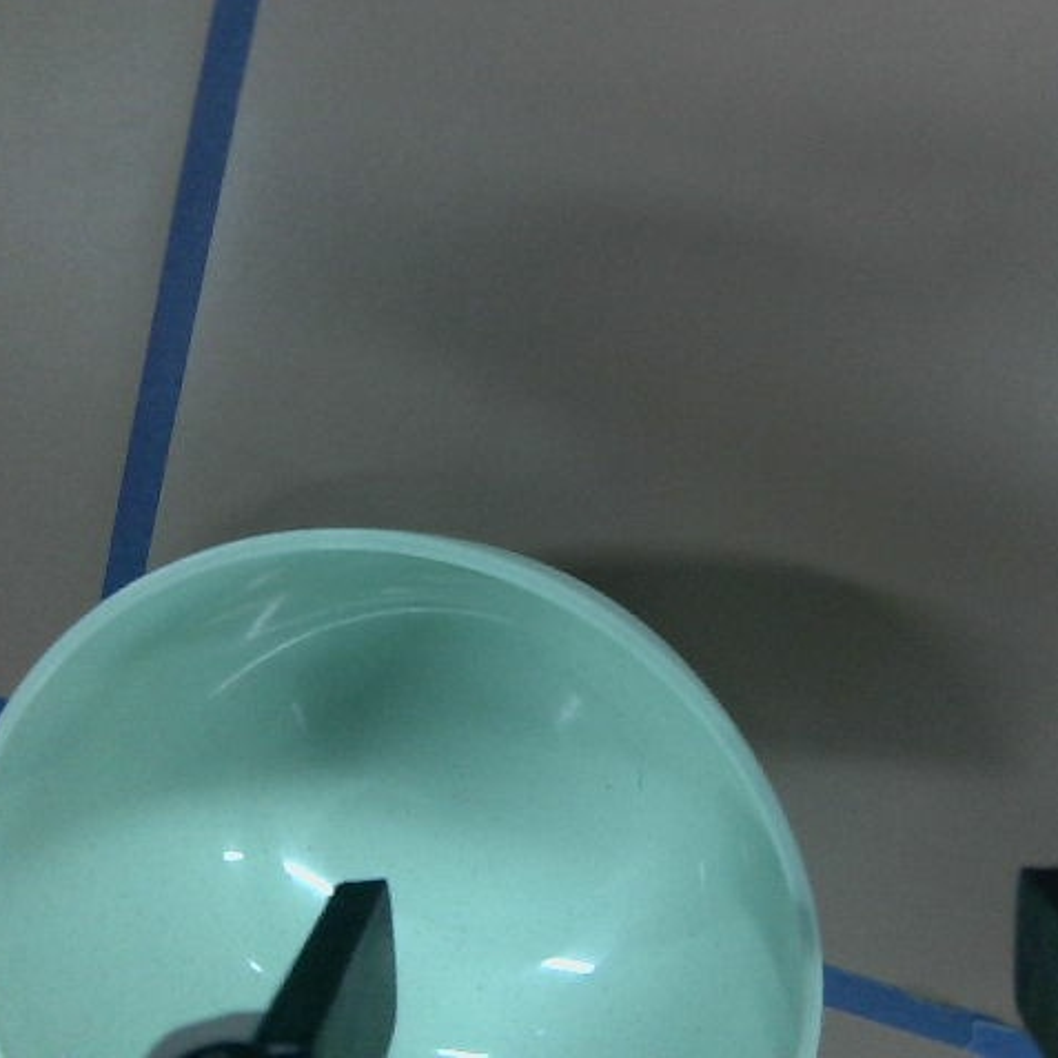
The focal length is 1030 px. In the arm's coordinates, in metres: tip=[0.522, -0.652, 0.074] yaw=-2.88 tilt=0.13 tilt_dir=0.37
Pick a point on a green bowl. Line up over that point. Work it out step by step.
Green bowl: at (298, 713)
Going straight down, the gripper lands at: (717, 753)
Offset right in the image ~ -0.090 m
Offset up in the image ~ 0.012 m
Image right, in the arm's axes = (cos(yaw), sin(yaw)) = (cos(-2.88), sin(-2.88)) = (-0.966, -0.259)
Image up, in the arm's axes = (-sin(yaw), cos(yaw)) = (0.259, -0.966)
Move = offset right * image right + offset up * image up = -0.090 * (-0.966, -0.259) + 0.012 * (0.259, -0.966) = (0.090, 0.012) m
Goal = tip + move = (0.522, -0.652) + (0.090, 0.012) = (0.612, -0.640) m
Distance to move = sqrt(0.090**2 + 0.012**2) = 0.091 m
Lined up before the move (within 0.02 m)? 0.091 >= 0.02, so no
